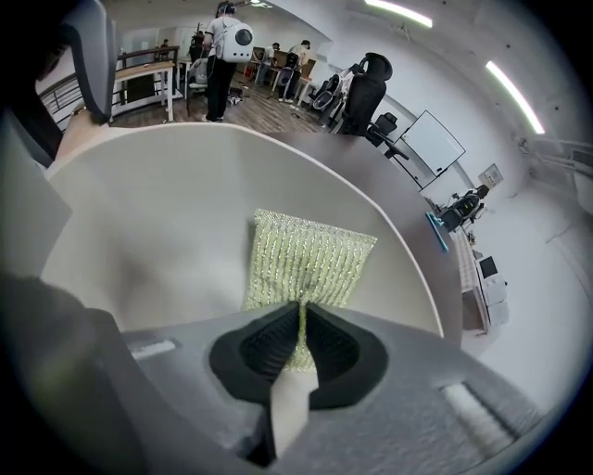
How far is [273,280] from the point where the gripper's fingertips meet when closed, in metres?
0.022

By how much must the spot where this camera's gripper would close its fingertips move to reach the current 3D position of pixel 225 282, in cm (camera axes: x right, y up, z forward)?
(-5.8, 1.0, 0.7)

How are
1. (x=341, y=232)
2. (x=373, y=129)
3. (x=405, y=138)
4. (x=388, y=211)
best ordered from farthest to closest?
1. (x=405, y=138)
2. (x=373, y=129)
3. (x=388, y=211)
4. (x=341, y=232)

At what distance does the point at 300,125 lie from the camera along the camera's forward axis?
7.980 feet

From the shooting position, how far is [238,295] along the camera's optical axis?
114 millimetres

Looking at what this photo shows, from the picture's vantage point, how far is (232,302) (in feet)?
0.358

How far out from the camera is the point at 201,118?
4.598 feet

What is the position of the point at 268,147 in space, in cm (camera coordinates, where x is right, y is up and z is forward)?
(-2.0, 5.7, 8.3)

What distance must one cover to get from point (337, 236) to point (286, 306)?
69 millimetres

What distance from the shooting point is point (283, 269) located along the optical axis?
116 mm

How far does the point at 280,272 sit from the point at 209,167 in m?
0.100

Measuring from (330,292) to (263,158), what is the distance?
0.117m

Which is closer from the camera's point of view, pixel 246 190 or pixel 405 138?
pixel 246 190

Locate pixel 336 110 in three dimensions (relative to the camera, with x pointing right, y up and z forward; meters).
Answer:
(0.976, 3.215, 2.914)

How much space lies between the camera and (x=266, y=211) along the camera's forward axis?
4.48 inches

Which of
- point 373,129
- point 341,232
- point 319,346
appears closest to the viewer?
point 319,346

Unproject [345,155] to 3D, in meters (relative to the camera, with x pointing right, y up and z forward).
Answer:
(0.138, 0.238, 0.382)

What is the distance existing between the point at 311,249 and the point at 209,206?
0.091 m

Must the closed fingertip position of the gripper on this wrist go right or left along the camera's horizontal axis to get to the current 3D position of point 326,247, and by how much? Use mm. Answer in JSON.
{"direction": "right", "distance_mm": 29}

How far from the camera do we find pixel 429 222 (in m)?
0.458

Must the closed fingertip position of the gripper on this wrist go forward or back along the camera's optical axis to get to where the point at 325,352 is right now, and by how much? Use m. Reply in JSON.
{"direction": "back", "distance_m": 0.030}

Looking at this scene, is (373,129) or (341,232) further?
(373,129)

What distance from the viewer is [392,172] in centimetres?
53.1

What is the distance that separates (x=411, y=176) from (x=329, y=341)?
425.7 cm

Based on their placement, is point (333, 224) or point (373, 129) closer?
point (333, 224)

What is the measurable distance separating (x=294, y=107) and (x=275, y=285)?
14.604 feet

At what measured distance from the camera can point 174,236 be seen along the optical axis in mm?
99
